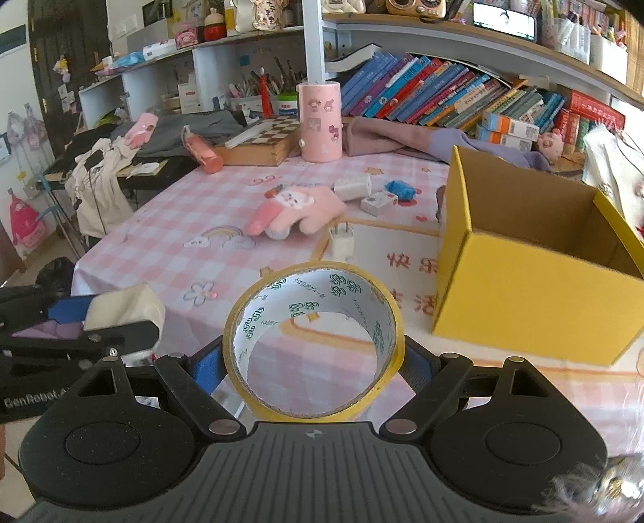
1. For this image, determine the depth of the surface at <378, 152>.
0.609 meters
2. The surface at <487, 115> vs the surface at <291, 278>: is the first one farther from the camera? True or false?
true
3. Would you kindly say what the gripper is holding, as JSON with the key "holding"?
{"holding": "roll of tape"}
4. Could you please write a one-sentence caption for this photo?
A cluttered room with a pink checked tablecloth, shelves of books and a robotic gripper in the foreground.
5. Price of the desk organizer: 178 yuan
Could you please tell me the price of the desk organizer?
The desk organizer costs 178 yuan.
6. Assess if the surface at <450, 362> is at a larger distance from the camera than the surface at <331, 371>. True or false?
false
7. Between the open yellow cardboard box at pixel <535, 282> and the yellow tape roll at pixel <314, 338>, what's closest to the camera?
the open yellow cardboard box
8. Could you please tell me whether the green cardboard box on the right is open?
It's open, but the box is yellow.
